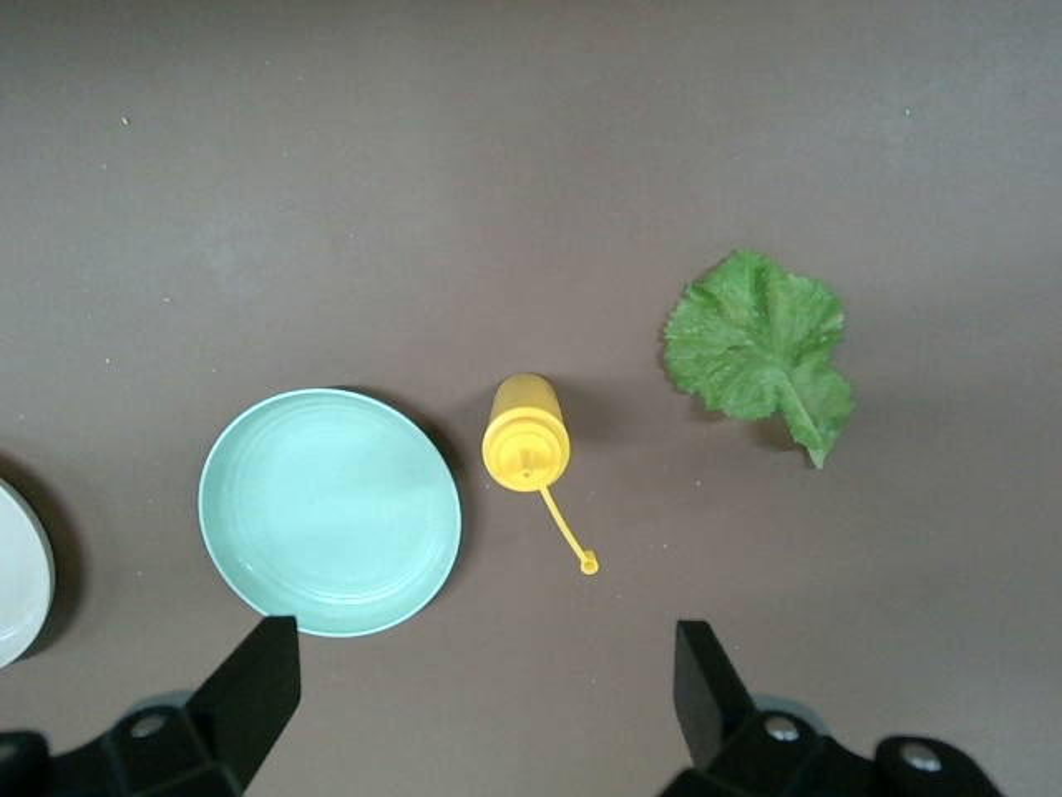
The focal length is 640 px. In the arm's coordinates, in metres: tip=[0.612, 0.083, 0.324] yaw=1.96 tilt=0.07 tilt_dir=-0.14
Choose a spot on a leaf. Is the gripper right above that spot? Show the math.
Leaf: at (754, 331)
Going straight down, the gripper lands at: (522, 457)
Gap right in the image ≈ 0.162 m
Gap up in the image ≈ 0.055 m
Image right, in the arm's axes = (cos(yaw), sin(yaw)) = (cos(1.96), sin(1.96)) = (-0.379, 0.925)
Image up, in the arm's axes = (-sin(yaw), cos(yaw)) = (-0.925, -0.379)
Move = gap right × image right + gap up × image up = 0.162 × (-0.379, 0.925) + 0.055 × (-0.925, -0.379) = (-0.112, 0.129) m
Target = tip + move = (0.612, 0.083) + (-0.112, 0.129) = (0.500, 0.212) m
Length of the move = √((-0.112)² + 0.129²) = 0.171 m
Lined up (within 0.02 m)? 0.171 ≥ 0.02, so no
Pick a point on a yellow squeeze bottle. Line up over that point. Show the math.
Yellow squeeze bottle: at (525, 439)
Going straight down, the gripper lands at: (522, 457)
Gap right in the image ≈ 0.002 m
Gap up in the image ≈ 0.010 m
Image right, in the arm's axes = (cos(yaw), sin(yaw)) = (cos(1.96), sin(1.96)) = (-0.379, 0.925)
Image up, in the arm's axes = (-sin(yaw), cos(yaw)) = (-0.925, -0.379)
Move = gap right × image right + gap up × image up = 0.002 × (-0.379, 0.925) + 0.010 × (-0.925, -0.379) = (-0.010, -0.002) m
Target = tip + move = (0.612, 0.083) + (-0.010, -0.002) = (0.602, 0.081) m
Length of the move = √((-0.010)² + (-0.002)²) = 0.010 m
Lined up to begin with (within 0.02 m)? 0.010 < 0.02, so yes
